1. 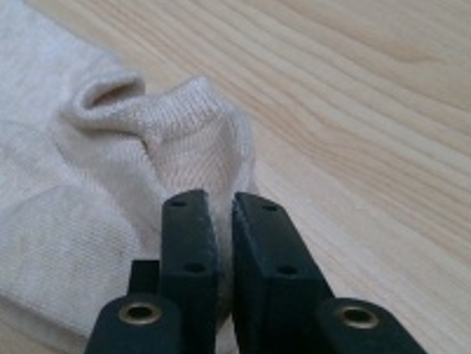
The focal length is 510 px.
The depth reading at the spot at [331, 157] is 0.18 metres.
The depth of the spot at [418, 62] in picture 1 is 0.22 metres.
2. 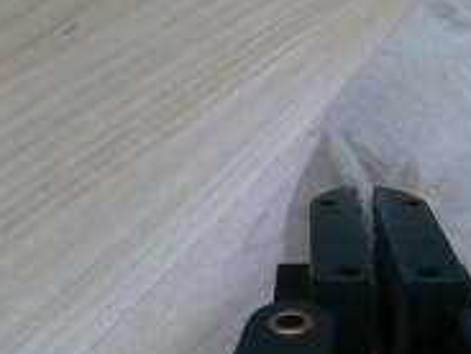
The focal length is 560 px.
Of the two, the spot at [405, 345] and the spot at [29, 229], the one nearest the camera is the spot at [405, 345].
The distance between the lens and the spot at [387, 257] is 0.08 metres.
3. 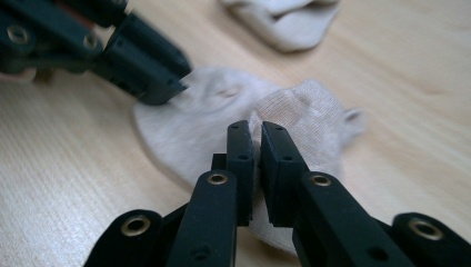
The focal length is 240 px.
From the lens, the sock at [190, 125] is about 0.11 metres away.
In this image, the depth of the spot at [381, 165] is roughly 0.13 metres.
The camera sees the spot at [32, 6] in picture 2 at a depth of 0.22 metres.
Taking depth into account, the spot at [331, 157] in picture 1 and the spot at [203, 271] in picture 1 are 0.11 metres apart.
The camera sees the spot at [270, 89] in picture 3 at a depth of 0.13 metres.
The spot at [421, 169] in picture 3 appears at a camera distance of 0.13 metres.
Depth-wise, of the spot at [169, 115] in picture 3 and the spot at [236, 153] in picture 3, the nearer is the spot at [236, 153] in picture 3.
